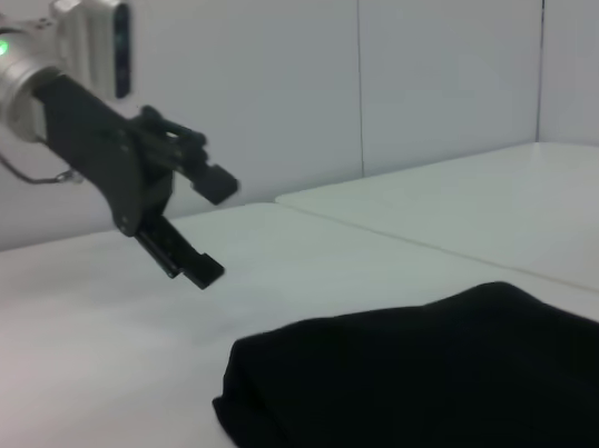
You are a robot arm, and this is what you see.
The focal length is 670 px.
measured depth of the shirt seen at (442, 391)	37.4 centimetres
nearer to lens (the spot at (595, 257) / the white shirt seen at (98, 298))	not found
